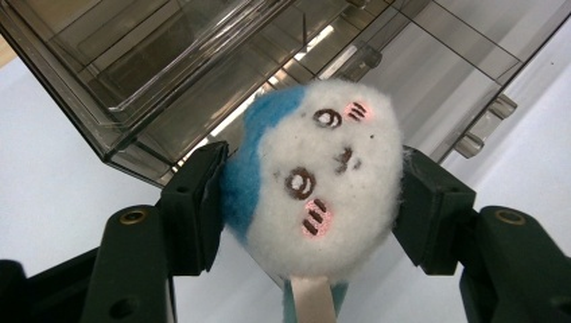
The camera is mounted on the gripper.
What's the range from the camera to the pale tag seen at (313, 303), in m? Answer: Around 0.068 m.
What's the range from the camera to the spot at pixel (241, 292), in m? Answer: Around 0.162 m.
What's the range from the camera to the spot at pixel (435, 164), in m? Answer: Around 0.083 m.
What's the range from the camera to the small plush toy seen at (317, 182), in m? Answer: Around 0.068 m.
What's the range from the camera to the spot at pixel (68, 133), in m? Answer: Around 0.202 m.
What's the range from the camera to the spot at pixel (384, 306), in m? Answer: Around 0.154 m.
